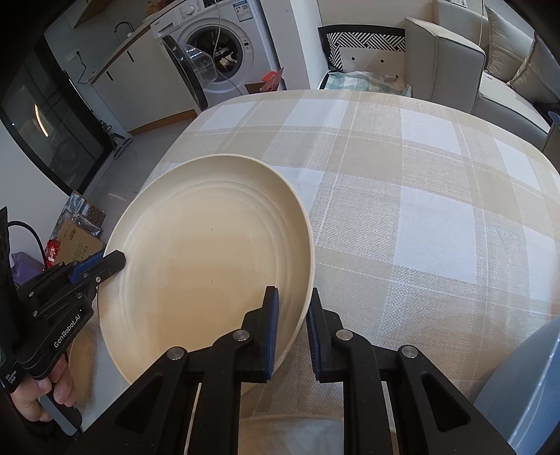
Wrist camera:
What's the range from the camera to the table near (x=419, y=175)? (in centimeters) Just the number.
16.9
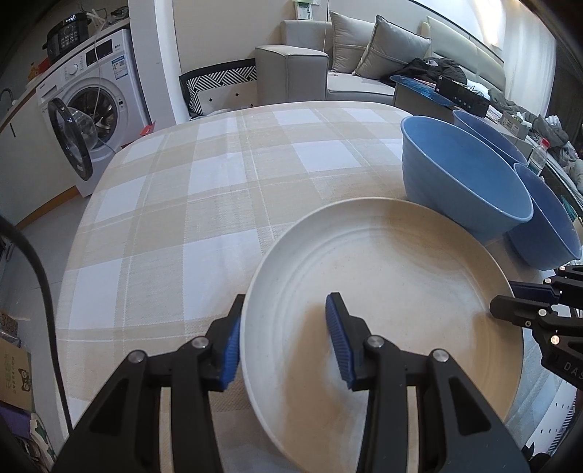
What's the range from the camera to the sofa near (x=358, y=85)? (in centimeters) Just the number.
89.7
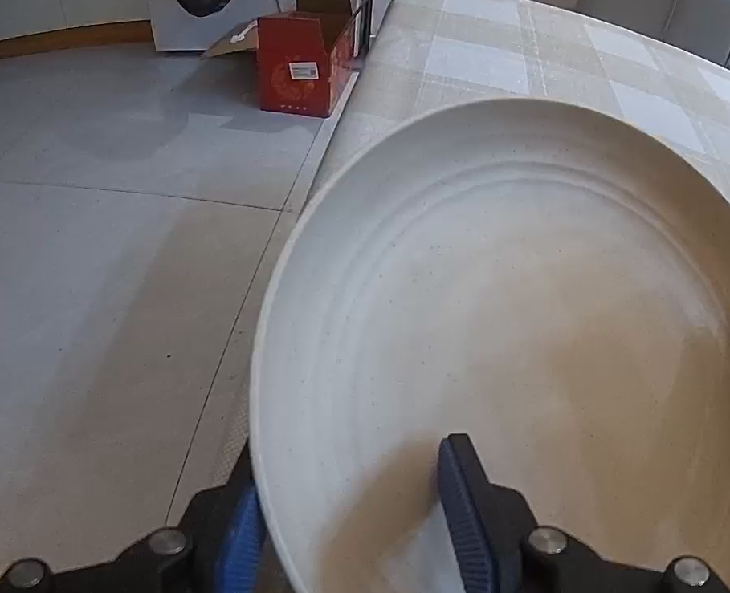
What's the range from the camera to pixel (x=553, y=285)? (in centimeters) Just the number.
15.8
